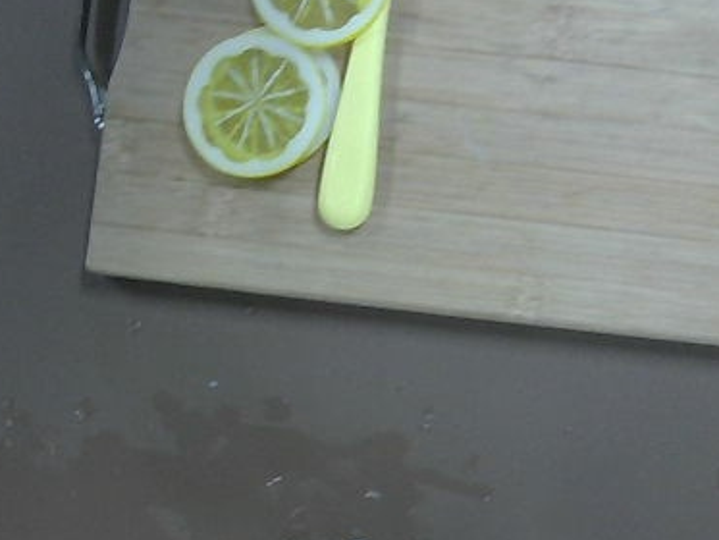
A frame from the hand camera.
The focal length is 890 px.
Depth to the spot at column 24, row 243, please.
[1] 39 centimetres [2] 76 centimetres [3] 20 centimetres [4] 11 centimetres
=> 1
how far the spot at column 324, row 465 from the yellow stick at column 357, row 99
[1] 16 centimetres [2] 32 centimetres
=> 1
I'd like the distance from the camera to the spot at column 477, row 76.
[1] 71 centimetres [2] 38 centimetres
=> 2
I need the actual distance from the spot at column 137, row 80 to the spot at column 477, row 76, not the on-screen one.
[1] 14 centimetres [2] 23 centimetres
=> 1
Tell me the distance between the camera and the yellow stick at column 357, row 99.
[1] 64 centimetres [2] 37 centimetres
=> 2
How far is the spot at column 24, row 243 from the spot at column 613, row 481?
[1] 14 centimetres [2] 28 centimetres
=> 2
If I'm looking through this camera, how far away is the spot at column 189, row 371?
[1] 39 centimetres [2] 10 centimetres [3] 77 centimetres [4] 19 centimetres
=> 1
